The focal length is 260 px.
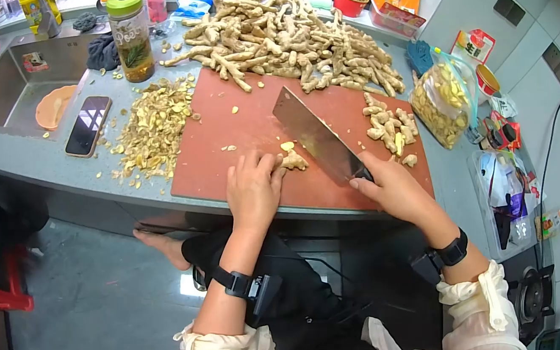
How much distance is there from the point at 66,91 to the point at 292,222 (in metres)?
1.204

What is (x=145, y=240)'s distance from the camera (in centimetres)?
79.5

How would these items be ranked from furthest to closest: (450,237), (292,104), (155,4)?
(155,4), (292,104), (450,237)

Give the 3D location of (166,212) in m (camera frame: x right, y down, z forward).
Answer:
(-0.366, 0.126, 0.780)

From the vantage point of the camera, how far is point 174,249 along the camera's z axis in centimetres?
78.9

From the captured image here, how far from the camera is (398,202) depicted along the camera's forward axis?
0.324 metres

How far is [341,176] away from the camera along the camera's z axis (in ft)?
1.420

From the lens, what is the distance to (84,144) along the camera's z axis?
40.9 centimetres

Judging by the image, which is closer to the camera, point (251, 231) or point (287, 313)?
point (251, 231)

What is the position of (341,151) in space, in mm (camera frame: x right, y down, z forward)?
(95, -35, 395)

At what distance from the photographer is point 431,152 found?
0.576 m

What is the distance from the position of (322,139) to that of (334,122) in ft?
0.450

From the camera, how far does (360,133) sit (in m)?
0.532

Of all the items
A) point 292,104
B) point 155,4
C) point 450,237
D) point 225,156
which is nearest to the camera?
point 450,237

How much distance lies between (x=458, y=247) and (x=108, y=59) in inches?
30.89

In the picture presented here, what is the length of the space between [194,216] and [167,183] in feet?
1.371

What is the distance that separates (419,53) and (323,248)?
982 mm

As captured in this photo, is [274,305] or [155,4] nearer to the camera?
[274,305]

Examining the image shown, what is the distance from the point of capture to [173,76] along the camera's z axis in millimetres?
522

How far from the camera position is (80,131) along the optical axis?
417 mm

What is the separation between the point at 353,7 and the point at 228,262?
78.9 cm

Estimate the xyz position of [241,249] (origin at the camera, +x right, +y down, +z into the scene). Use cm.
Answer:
(-5.6, 11.0, 36.9)

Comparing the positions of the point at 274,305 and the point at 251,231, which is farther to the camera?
the point at 274,305
